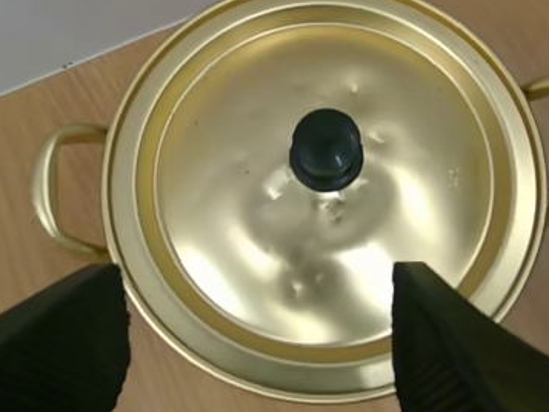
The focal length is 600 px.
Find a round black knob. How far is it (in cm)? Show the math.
Location: (326, 149)
Edges: (289, 150), (362, 150)
Span in pixels = 362 - 289 = 73 px
Physical span: about 2.5 cm
Depth = focal length * physical span / span in pixels = 600 * 2.5 / 73 = 20.5 cm
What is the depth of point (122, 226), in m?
0.223
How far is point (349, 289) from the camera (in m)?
0.215
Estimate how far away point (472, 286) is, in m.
0.216
